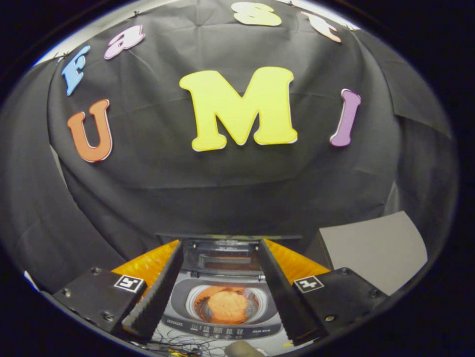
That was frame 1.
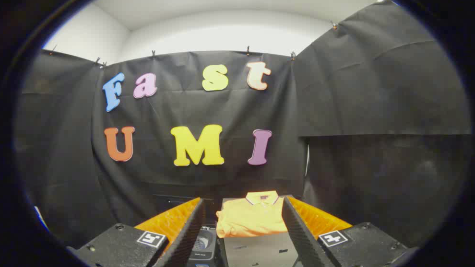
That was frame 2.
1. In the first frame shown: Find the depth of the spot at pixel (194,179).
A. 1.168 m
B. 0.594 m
B
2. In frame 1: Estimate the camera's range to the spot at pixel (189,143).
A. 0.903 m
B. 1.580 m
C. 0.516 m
C
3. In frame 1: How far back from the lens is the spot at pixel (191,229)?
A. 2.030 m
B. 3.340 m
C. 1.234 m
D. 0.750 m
D
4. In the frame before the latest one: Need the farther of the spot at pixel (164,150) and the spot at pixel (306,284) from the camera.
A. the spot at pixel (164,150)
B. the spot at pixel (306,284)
A
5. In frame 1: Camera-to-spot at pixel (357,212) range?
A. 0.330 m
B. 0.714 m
B
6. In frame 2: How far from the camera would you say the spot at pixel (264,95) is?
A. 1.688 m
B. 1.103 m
B
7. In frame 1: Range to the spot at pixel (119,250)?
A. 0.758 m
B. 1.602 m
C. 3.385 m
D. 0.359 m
A
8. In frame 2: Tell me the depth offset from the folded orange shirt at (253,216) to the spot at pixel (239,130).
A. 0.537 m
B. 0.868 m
A
